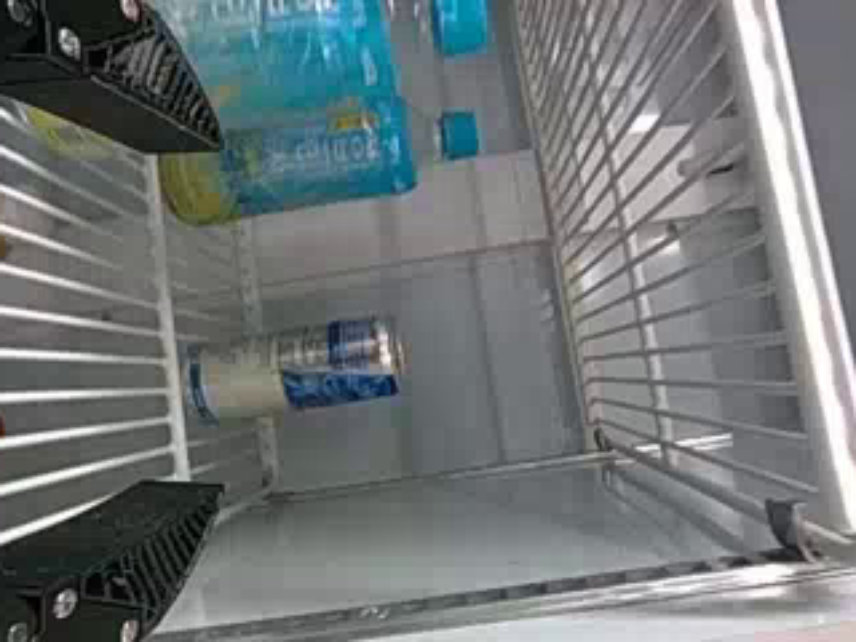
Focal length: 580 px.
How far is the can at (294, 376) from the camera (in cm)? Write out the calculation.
Physical size ≈ 4.7 cm
Edge pixels: (288, 331), (298, 407)
Apparent size = √((298 − 288)² + (407 − 331)²) = 77 px
Depth = focal length × physical size ÷ apparent size = 580 × 4.7 ÷ 77 = 35.4 cm
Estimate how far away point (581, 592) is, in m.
0.197
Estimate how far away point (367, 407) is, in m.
0.514
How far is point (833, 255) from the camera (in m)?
0.443
